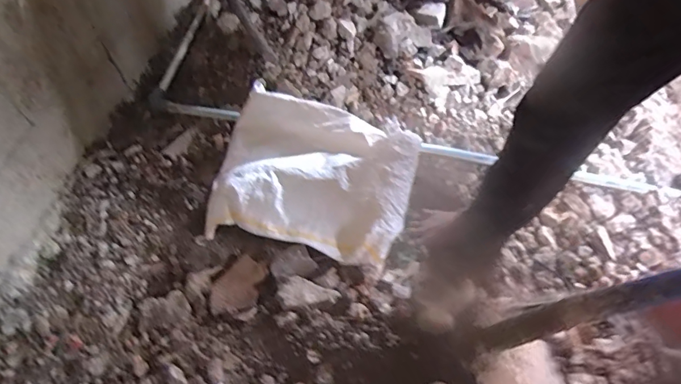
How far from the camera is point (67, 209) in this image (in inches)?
39.69

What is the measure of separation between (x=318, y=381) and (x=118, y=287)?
462 mm

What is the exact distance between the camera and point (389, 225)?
2.892 ft

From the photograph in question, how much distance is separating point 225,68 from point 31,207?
0.55m

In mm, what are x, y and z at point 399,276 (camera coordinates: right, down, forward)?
(117, 167, 874)

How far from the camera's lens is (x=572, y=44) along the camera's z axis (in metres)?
0.58

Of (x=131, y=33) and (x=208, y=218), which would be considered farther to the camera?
(x=131, y=33)

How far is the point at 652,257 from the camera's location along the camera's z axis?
92.0 cm

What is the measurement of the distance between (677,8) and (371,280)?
2.007ft

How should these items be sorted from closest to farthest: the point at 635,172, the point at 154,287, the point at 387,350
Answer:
the point at 387,350
the point at 154,287
the point at 635,172

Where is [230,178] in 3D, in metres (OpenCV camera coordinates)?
(-0.232, -0.029, 0.934)

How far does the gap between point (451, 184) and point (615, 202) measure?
363 millimetres

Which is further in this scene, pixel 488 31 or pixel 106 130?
pixel 488 31

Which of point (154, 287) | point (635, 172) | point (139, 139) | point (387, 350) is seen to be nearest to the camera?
point (387, 350)

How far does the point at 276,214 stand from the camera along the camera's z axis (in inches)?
36.05

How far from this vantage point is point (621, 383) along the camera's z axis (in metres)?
0.66

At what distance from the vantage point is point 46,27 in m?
0.91

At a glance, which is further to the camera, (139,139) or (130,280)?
(139,139)

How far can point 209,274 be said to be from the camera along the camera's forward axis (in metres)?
0.89

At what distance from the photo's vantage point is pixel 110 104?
1.12 m

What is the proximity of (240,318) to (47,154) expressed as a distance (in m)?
0.57

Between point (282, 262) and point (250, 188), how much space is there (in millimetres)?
169

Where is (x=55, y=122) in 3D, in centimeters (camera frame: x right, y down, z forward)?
(-63.3, -15.3, 98.8)
